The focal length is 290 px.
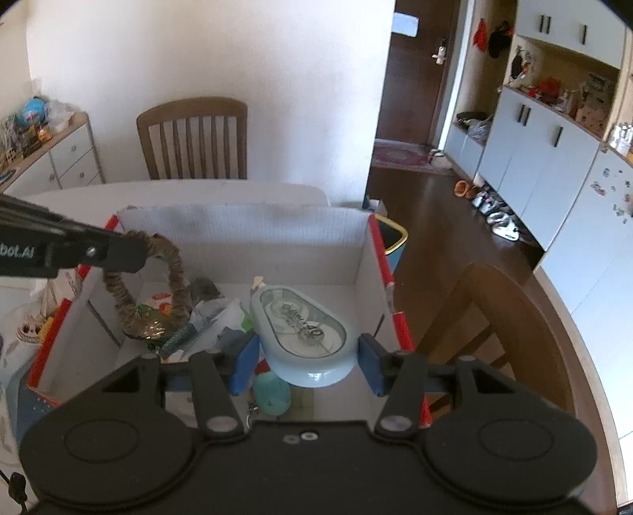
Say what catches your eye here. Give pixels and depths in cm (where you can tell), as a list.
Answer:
- small basket (152, 321)
- pale blue tape dispenser (303, 329): 14.5 cm

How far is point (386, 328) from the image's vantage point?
0.735ft

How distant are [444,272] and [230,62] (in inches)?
56.39

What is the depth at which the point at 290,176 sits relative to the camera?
1.261 metres

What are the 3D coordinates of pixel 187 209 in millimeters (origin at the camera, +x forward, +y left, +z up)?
(276, 124, 62)

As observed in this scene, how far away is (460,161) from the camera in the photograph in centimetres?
230.3

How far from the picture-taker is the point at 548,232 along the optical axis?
1.348 metres

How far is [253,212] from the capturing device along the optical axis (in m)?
0.284

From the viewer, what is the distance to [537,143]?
4.371 feet

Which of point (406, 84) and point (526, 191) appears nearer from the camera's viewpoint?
point (526, 191)

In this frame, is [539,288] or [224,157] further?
[539,288]

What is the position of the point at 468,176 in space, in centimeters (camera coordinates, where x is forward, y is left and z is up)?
(219.9, -136.8, 81.9)

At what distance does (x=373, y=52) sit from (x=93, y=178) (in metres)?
1.318

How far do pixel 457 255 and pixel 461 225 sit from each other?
35.6 centimetres

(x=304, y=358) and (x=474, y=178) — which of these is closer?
(x=304, y=358)

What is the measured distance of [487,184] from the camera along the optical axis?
202.1 centimetres

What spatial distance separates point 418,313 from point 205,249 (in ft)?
3.829

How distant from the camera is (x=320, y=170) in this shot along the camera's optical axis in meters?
1.249
